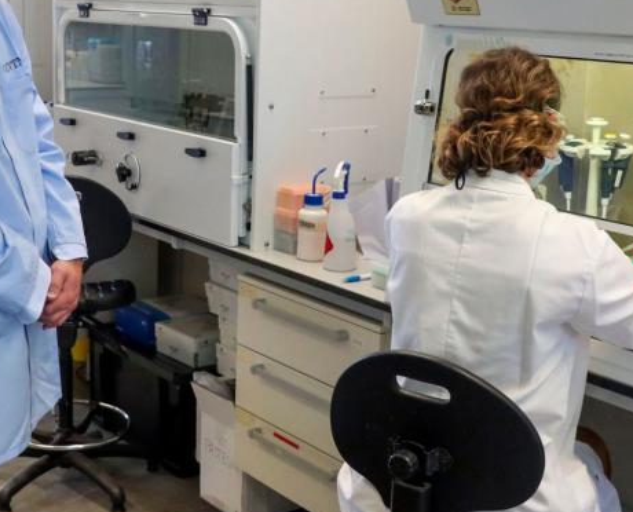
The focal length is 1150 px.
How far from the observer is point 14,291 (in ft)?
6.98

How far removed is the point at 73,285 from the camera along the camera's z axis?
7.43 feet

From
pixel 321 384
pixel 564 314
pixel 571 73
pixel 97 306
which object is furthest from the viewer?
pixel 97 306

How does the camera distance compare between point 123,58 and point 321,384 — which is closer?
point 321,384

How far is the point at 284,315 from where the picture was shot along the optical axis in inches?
110

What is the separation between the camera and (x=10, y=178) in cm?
218

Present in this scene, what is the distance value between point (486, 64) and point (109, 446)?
2.06m

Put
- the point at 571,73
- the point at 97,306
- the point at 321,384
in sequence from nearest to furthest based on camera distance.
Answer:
1. the point at 571,73
2. the point at 321,384
3. the point at 97,306

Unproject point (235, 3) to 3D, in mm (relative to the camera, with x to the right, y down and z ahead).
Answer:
(-198, -632, 2939)

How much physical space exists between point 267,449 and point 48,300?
2.88ft

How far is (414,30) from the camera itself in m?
3.12

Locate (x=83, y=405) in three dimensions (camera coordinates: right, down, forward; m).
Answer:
(-0.80, 0.52, 4.10)

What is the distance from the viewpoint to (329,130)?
3035mm

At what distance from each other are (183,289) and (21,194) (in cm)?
193

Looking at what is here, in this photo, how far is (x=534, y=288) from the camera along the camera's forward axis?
1.77m

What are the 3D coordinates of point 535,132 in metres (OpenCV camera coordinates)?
(0.36, -0.20, 1.86)

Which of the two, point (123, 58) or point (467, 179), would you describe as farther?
point (123, 58)

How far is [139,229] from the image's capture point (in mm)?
3433

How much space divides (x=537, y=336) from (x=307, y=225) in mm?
1113

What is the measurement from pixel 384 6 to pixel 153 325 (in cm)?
127

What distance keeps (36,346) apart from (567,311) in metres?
1.04

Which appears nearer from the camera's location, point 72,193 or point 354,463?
point 354,463

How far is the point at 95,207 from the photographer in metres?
3.27
